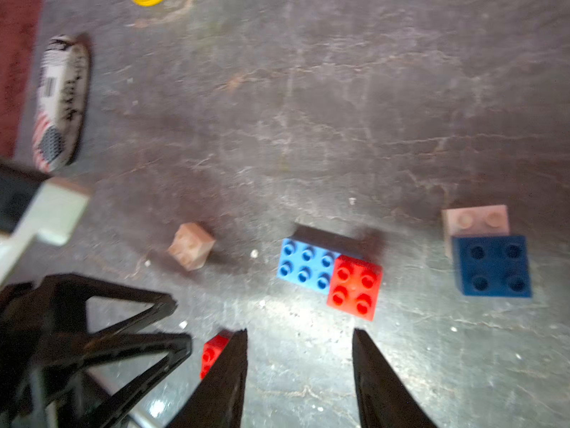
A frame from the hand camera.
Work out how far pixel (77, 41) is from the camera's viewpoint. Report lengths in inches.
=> About 12.5 inches from the camera.
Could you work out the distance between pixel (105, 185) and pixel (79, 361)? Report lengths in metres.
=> I'd say 0.255 metres.
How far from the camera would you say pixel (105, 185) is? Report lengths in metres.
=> Around 0.322 metres.
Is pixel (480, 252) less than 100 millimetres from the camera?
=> No.
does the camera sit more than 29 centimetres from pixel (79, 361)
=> No.
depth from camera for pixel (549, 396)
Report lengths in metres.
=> Its depth is about 0.150 metres.
